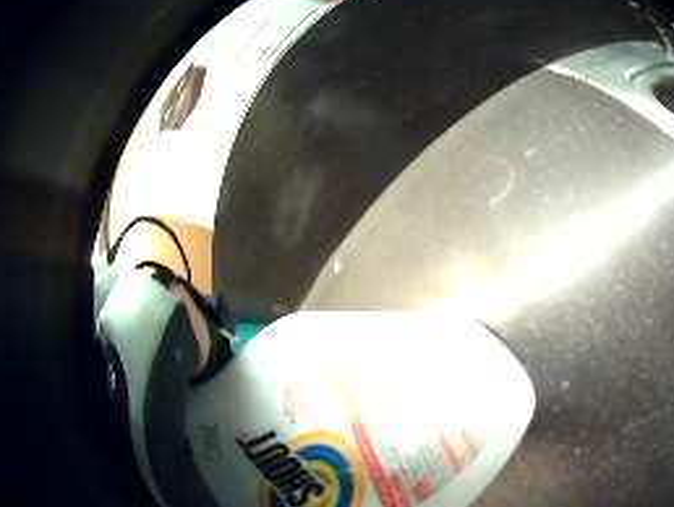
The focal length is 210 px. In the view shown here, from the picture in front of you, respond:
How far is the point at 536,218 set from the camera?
0.112 metres

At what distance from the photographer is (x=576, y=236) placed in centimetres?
8.1

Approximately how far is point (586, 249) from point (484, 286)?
89 mm

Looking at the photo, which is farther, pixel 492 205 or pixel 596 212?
pixel 492 205

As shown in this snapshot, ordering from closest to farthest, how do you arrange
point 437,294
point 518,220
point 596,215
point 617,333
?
point 617,333 → point 596,215 → point 518,220 → point 437,294

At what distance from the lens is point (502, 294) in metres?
0.125

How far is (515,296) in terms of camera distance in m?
0.115

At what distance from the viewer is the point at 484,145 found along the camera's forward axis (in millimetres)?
175

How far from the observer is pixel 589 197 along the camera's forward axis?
0.242ft

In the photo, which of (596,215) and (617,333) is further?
(596,215)

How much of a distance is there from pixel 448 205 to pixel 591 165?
14.9 centimetres

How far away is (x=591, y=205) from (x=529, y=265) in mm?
74

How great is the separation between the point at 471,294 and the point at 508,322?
0.135 feet

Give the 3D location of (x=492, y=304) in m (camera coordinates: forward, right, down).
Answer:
(0.130, 0.117, 0.039)

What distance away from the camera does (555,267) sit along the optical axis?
0.302 ft

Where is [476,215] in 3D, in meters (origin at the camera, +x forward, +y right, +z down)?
(0.164, 0.123, -0.039)

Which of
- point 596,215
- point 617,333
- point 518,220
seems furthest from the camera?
point 518,220

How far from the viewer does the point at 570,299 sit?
7.7 cm

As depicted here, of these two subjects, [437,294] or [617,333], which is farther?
[437,294]

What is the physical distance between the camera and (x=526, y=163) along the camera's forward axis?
0.129 meters

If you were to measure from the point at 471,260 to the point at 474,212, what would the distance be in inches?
1.86

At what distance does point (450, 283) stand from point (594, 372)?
144 mm

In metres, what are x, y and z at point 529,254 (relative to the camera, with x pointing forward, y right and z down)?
(0.113, 0.139, -0.003)
